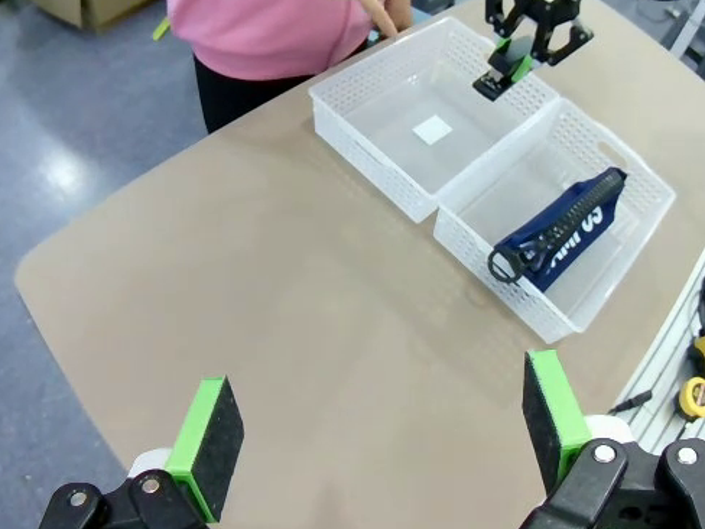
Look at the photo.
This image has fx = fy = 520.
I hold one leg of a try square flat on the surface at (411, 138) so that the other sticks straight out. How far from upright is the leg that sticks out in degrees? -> 1
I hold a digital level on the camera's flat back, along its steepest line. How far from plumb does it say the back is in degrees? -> 62
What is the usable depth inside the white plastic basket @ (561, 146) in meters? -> 0.07
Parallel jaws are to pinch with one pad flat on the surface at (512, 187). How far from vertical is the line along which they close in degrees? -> 1
